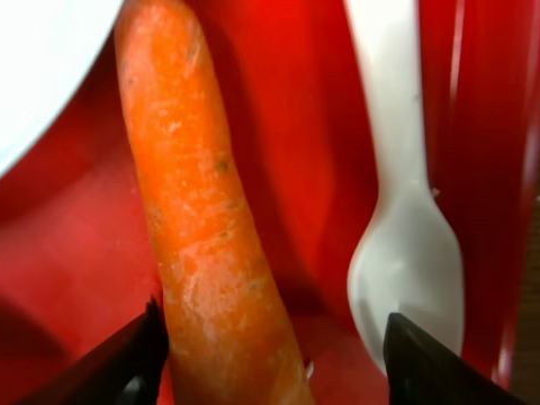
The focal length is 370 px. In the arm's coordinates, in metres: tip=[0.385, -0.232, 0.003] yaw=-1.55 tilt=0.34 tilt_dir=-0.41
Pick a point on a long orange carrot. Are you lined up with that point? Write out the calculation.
Long orange carrot: at (196, 214)
Where the gripper would land: (271, 332)
Error right in the picture: about -0.017 m
Error up in the picture: about 0.034 m
Picture right, in the arm's axes = (cos(yaw), sin(yaw)) = (cos(-1.55), sin(-1.55)) = (0.021, -1.000)
Picture up, in the arm's axes = (-sin(yaw), cos(yaw)) = (1.000, 0.021)
Move = error right * picture right + error up * picture up = -0.017 * (0.021, -1.000) + 0.034 * (1.000, 0.021) = (0.034, 0.018) m
Goal = tip + move = (0.385, -0.232) + (0.034, 0.018) = (0.419, -0.214) m
Length of the move = sqrt(0.034^2 + 0.018^2) = 0.038 m
Lined up (within 0.02 m)? 0.038 >= 0.02, so no
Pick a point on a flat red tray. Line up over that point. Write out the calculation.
Flat red tray: at (297, 101)
Where the gripper would land: (271, 332)
Error right in the picture: about 0.007 m
Error up in the picture: about 0.060 m
Picture right, in the arm's axes = (cos(yaw), sin(yaw)) = (cos(-1.55), sin(-1.55)) = (0.021, -1.000)
Picture up, in the arm's axes = (-sin(yaw), cos(yaw)) = (1.000, 0.021)
Move = error right * picture right + error up * picture up = 0.007 * (0.021, -1.000) + 0.060 * (1.000, 0.021) = (0.060, -0.006) m
Goal = tip + move = (0.385, -0.232) + (0.060, -0.006) = (0.445, -0.238) m
Length of the move = sqrt(0.060^2 + (-0.006)^2) = 0.060 m
Lined up already (within 0.02 m)? 0.060 >= 0.02, so no
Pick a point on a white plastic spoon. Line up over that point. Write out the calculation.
White plastic spoon: at (403, 259)
Where the gripper would land: (271, 332)
Error right in the picture: about 0.033 m
Error up in the picture: about 0.020 m
Picture right, in the arm's axes = (cos(yaw), sin(yaw)) = (cos(-1.55), sin(-1.55)) = (0.021, -1.000)
Picture up, in the arm's axes = (-sin(yaw), cos(yaw)) = (1.000, 0.021)
Move = error right * picture right + error up * picture up = 0.033 * (0.021, -1.000) + 0.020 * (1.000, 0.021) = (0.021, -0.033) m
Goal = tip + move = (0.385, -0.232) + (0.021, -0.033) = (0.406, -0.265) m
Length of the move = sqrt(0.021^2 + (-0.033)^2) = 0.039 m
Lined up already (within 0.02 m)? 0.039 >= 0.02, so no
